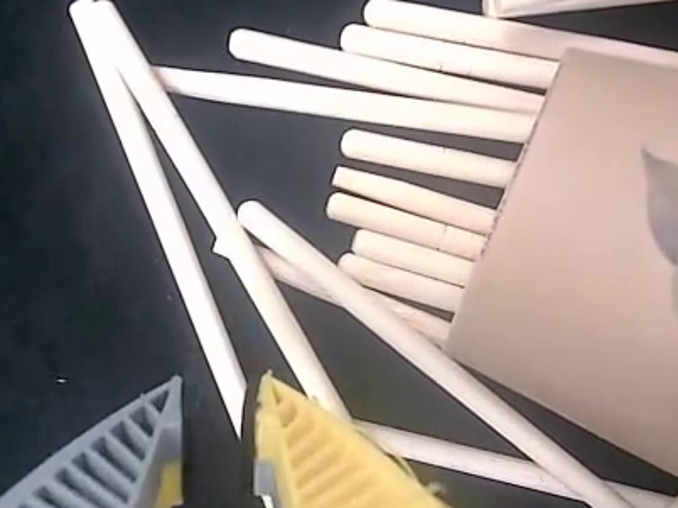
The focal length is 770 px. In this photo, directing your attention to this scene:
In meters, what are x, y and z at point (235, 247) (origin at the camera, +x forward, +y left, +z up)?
(0.154, 0.021, 0.001)

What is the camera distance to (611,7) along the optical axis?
6.25 inches

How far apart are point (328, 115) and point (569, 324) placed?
70 mm

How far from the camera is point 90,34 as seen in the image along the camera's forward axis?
15.2 centimetres

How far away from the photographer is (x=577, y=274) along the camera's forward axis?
106 mm

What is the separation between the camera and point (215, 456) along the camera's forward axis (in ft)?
0.52

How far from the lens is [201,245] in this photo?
158 mm

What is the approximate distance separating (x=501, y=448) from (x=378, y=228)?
0.174ft

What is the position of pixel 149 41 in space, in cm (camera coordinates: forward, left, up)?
(15.4, 3.8, 4.3)

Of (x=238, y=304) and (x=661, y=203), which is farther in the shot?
(x=238, y=304)

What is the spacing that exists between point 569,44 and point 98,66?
0.09 metres

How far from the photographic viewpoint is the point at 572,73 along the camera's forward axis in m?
0.12

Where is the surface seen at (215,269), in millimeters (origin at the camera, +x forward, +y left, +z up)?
(158, 26, -3)

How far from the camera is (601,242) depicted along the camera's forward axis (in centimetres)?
10.5

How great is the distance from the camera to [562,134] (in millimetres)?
110

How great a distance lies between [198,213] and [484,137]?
6.0cm

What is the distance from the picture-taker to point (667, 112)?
0.11 meters

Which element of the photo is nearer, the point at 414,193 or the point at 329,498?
the point at 329,498

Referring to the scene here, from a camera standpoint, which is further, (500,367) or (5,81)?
(5,81)
